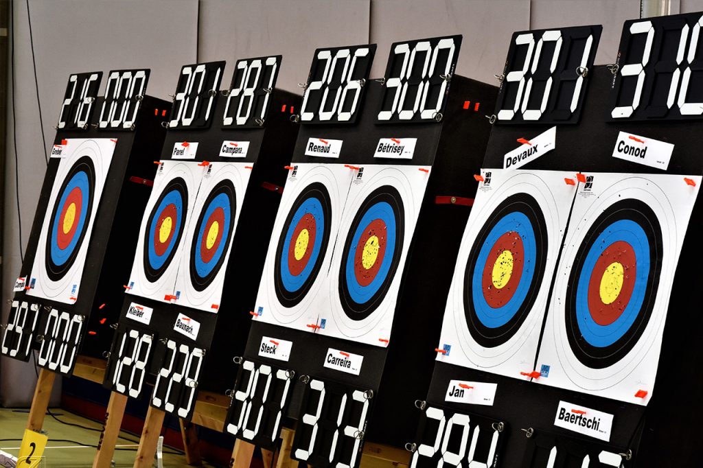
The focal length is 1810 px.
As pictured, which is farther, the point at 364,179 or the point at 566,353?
the point at 364,179

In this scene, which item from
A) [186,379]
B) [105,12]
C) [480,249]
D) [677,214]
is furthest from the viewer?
[105,12]

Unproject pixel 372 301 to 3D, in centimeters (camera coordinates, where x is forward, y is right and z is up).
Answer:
(574, 7, -21)

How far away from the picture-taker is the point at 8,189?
11.9 m

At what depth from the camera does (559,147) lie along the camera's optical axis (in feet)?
16.7

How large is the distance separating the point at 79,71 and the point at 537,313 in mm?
7659

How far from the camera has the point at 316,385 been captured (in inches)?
229

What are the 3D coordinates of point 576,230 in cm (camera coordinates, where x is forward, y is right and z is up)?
(484, 60, 1)

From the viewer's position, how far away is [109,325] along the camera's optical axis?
853cm

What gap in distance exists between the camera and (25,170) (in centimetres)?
1191

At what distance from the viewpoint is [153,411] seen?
291 inches

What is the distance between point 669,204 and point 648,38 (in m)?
0.59

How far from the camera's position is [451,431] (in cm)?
498

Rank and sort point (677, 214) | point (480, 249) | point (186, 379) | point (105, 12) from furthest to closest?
1. point (105, 12)
2. point (186, 379)
3. point (480, 249)
4. point (677, 214)

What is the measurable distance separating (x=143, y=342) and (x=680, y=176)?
11.7ft

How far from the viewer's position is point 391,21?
8437mm

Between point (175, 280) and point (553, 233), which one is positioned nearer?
point (553, 233)

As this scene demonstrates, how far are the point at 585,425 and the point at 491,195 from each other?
107 centimetres

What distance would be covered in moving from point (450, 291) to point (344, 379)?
0.54m

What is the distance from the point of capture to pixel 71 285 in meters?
8.62

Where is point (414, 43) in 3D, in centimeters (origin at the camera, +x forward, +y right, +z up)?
(617, 21, 65)

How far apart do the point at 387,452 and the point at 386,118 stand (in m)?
1.18
